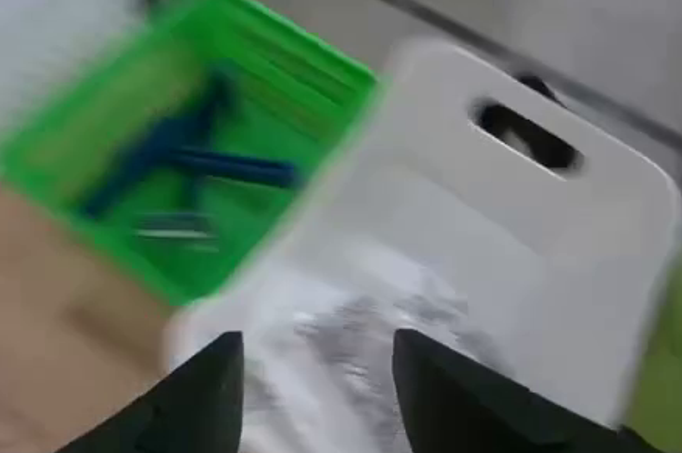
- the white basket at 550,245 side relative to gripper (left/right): Right
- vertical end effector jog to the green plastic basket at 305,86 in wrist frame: 49 millimetres up
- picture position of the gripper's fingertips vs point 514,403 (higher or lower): Higher
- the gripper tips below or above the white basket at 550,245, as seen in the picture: Below
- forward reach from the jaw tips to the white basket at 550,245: 162 millimetres
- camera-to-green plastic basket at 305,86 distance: 269 millimetres
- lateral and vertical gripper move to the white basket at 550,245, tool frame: 137 millimetres right, 31 millimetres down
